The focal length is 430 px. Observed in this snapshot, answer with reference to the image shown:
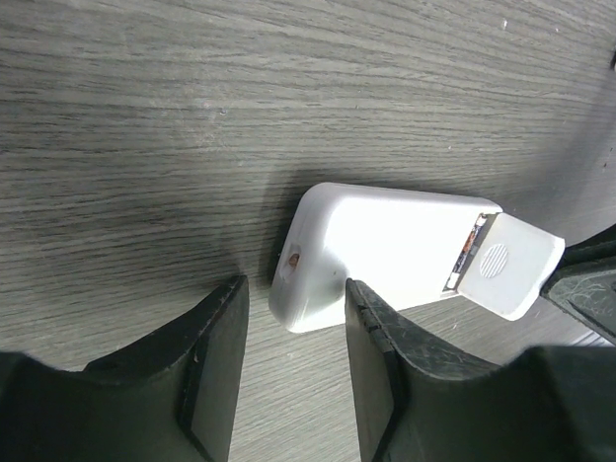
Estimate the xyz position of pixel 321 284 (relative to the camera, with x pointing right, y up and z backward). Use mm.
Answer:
(5, -19, -151)

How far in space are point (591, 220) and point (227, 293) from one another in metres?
0.36

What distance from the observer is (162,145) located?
0.366ft

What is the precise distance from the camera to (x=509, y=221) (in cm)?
21.2

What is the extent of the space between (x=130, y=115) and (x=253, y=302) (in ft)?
0.27

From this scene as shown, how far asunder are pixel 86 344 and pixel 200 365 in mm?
64

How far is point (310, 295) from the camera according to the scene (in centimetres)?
14.9

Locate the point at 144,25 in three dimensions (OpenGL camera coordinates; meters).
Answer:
(-0.037, 0.047, -0.096)

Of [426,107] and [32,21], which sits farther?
[426,107]

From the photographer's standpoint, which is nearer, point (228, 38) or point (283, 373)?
point (228, 38)

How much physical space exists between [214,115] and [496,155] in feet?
0.52

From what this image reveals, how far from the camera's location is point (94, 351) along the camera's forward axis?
0.418ft

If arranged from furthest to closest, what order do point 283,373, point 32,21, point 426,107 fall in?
point 283,373, point 426,107, point 32,21

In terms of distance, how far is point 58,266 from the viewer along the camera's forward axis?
0.11 metres

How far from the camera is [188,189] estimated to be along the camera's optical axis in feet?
0.40

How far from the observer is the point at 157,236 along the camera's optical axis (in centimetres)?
12.3

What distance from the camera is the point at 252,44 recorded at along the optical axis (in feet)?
0.37

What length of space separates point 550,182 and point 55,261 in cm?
28.1

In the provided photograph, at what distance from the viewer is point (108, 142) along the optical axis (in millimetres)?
103

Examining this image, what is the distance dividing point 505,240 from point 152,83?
180 mm

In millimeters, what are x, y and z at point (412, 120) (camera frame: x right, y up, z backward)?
(41, 43, -167)

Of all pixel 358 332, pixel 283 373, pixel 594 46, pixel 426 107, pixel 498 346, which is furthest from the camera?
pixel 498 346
